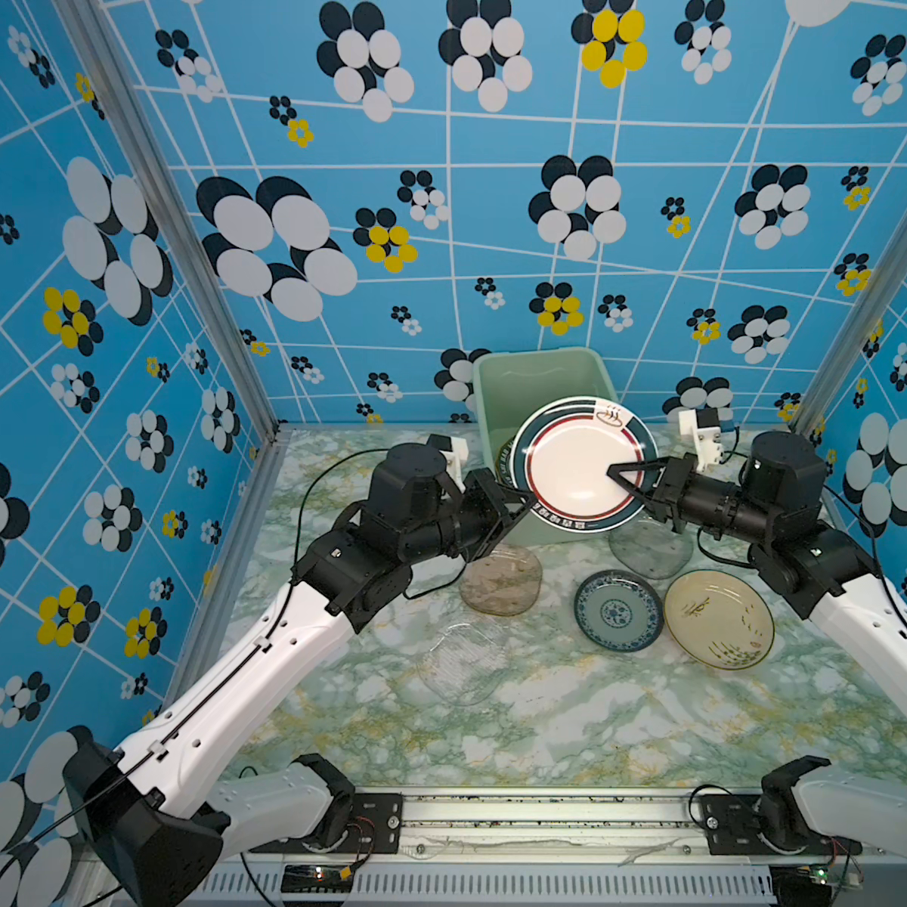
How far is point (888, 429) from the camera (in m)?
0.998
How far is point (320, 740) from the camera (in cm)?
82.6
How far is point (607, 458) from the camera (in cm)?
70.2
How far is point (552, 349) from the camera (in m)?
1.106
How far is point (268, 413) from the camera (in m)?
1.224
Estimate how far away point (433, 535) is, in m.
0.560
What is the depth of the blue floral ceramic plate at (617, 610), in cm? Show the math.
Real size ~ 14.3 cm
Edge pixels: (586, 579), (648, 641)
Apparent size = sqrt((648 - 586)**2 + (641 - 579)**2) = 88 px
Focal length ~ 560 px
Depth = focal length * real size / apparent size = 560 * 14.3 / 88 = 91.0 cm
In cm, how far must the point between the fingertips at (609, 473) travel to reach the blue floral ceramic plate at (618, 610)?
35.4
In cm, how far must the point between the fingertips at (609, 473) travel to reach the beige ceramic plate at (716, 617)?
41.5
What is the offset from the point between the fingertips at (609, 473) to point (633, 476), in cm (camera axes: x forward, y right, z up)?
-1.4, 2.6, -0.4
